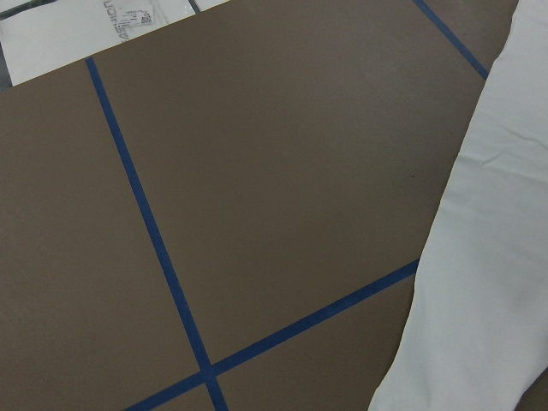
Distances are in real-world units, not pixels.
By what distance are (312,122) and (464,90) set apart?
17.5cm

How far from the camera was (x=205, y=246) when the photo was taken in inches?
15.44

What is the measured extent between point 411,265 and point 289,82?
0.801ft

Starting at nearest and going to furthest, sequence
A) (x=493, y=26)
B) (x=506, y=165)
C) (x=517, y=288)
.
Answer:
1. (x=517, y=288)
2. (x=506, y=165)
3. (x=493, y=26)

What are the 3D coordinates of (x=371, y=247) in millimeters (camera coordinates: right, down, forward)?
(93, 38, 383)

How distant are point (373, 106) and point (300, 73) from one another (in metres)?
0.10

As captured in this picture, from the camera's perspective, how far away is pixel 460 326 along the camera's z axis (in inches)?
13.65

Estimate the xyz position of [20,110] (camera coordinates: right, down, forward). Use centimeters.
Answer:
(-30.0, -11.5, 46.8)

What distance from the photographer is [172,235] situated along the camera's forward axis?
0.40 meters

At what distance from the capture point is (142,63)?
48.3 cm

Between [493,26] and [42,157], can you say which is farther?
[493,26]

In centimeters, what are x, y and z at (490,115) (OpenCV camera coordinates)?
(23.2, -10.0, 42.7)

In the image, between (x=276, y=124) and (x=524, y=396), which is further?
(x=276, y=124)

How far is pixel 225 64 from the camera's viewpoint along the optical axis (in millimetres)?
476

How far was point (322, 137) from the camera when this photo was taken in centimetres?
43.1

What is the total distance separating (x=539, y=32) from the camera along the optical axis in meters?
0.46

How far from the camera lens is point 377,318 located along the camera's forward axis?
0.36 metres

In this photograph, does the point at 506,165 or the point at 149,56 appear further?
the point at 149,56

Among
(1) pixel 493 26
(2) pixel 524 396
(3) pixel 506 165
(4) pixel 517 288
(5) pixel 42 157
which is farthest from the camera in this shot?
(1) pixel 493 26

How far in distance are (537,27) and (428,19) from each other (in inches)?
4.91

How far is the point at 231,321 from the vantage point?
1.194 ft

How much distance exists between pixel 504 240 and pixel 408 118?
0.516 ft

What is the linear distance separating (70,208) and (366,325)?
12.56 inches
